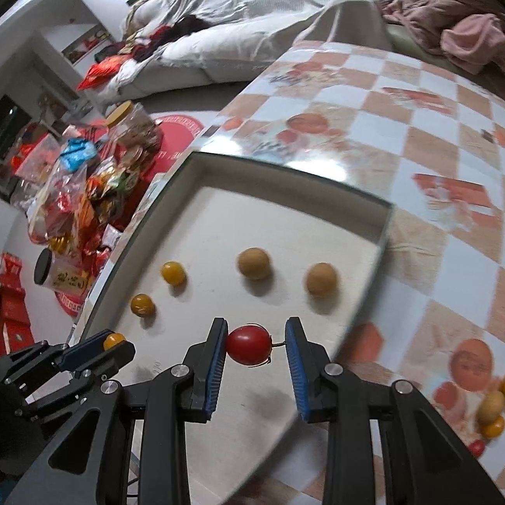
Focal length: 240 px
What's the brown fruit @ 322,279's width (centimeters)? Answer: Approximately 2.3cm.
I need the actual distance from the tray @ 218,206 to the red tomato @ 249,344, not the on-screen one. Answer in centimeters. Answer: Best guess: 16.2cm.
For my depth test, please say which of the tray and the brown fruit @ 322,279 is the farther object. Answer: It's the tray.
